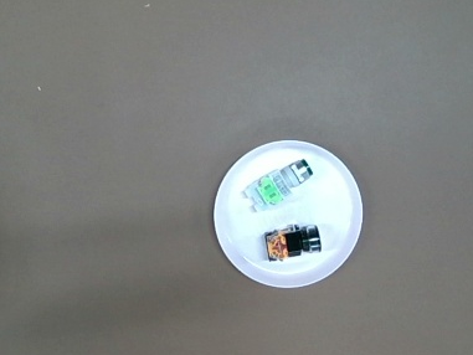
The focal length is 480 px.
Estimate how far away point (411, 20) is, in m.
0.589
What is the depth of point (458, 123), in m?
0.605
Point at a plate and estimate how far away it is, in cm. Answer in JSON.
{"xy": [328, 201], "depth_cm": 61.2}
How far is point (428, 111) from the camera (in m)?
0.603
